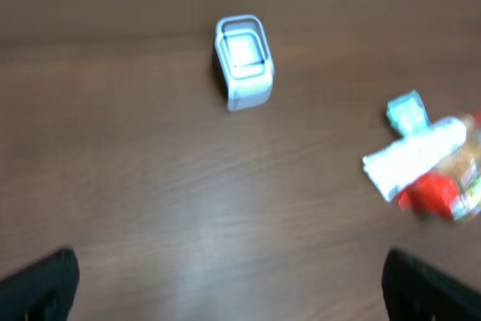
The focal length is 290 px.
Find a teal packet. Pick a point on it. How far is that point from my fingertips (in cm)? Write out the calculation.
Where the fingertips would meet: pixel (222, 263), depth ≈ 9.5 cm
Teal packet: pixel (407, 116), depth ≈ 57.2 cm
Ahead = object depth − fingertip depth = 57.2 − 9.5 = 47.7 cm
Right of the fingertips ≈ 36.3 cm
Down from the fingertips ≈ -12.3 cm
Straight-line distance = √(ahead² + right² + down²) = √(47.7² + 36.3² + (-12.3)²) = 61.2 cm
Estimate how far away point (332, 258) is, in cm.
46.4
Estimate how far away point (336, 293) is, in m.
0.442
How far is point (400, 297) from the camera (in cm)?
8.1
